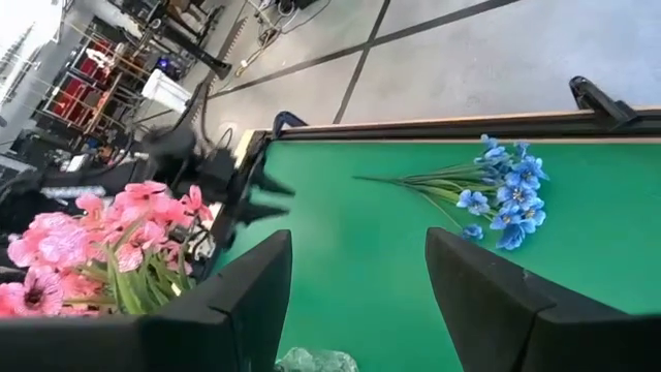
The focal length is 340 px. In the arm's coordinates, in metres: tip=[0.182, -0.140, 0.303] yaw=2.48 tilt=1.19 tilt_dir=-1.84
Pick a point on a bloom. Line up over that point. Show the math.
Bloom: at (473, 200)
Spot straight below the gripper: (597, 371)
Error right in the image ~ -0.036 m
Error up in the image ~ 0.166 m
Image right, in the arm's axes = (cos(yaw), sin(yaw)) = (cos(2.48), sin(2.48)) = (-0.789, 0.614)
Image up, in the arm's axes = (-sin(yaw), cos(yaw)) = (-0.614, -0.789)
Move = error right * image right + error up * image up = -0.036 * (-0.789, 0.614) + 0.166 * (-0.614, -0.789) = (-0.074, -0.153) m
Goal = tip + move = (0.182, -0.140) + (-0.074, -0.153) = (0.108, -0.293) m
Length of the move = sqrt((-0.074)**2 + (-0.153)**2) = 0.170 m
Lined up already (within 0.02 m)? 0.170 >= 0.02, so no
